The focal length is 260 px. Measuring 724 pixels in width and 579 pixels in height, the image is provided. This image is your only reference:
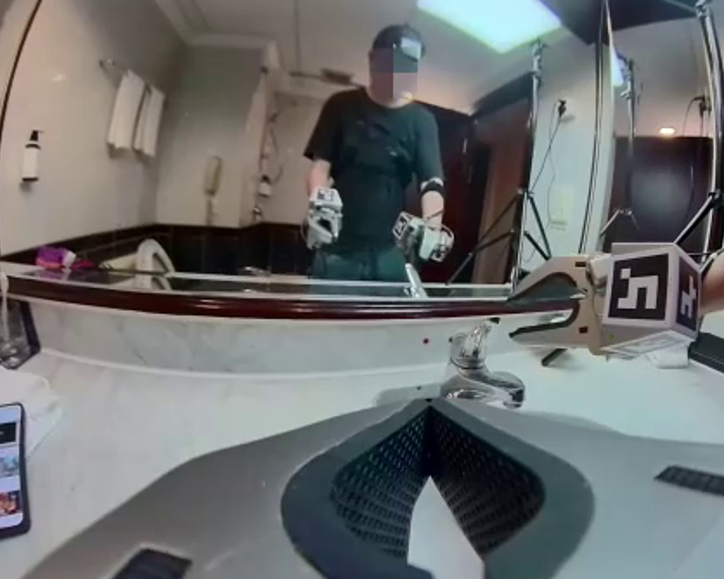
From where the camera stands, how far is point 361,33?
1371 mm

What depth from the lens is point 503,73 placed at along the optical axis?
1.31 m

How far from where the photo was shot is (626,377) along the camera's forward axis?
1.229 ft

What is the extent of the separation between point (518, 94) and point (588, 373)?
189.1 centimetres

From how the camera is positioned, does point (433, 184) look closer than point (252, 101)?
Yes

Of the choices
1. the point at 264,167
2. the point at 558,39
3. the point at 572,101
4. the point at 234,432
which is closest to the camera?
the point at 234,432

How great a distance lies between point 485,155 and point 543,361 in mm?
1955

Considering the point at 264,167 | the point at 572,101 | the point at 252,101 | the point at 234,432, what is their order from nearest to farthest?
the point at 234,432, the point at 572,101, the point at 252,101, the point at 264,167

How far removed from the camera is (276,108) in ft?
5.44

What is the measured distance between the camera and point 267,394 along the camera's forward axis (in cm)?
38.9

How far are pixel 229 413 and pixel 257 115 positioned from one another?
5.845 ft

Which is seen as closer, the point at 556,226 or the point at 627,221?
the point at 627,221

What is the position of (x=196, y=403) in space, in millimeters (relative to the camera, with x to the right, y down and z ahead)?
(-239, 160, 347)

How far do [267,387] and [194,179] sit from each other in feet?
5.31

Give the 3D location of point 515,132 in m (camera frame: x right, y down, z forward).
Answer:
(1.054, -1.136, 1.465)

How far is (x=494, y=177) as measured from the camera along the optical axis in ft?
5.72

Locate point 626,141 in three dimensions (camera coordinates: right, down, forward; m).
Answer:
(0.911, -0.529, 0.543)

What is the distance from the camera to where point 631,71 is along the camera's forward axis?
449mm

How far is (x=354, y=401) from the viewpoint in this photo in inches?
15.18

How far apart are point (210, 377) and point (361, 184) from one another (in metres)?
0.81

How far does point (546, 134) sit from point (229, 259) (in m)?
1.93

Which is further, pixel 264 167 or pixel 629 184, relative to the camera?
pixel 264 167

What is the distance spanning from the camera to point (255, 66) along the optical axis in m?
1.36
